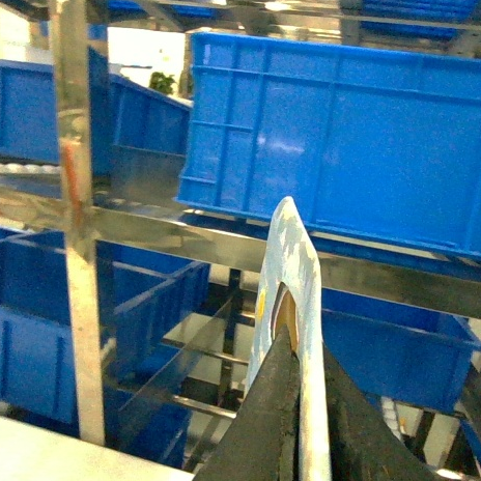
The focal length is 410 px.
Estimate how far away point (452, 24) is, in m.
0.74
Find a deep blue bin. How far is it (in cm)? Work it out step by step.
Position in the image: (447, 154)
Opposite edges: (378, 240), (396, 52)
Apparent size = √((396 - 378)² + (240 - 52)²) = 189 px
True size ≈ 16.0 cm
Distance = focal length · true size / apparent size = 410 · 16.0 / 189 = 34.7 cm
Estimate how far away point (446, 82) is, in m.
0.34
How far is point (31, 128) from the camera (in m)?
0.78
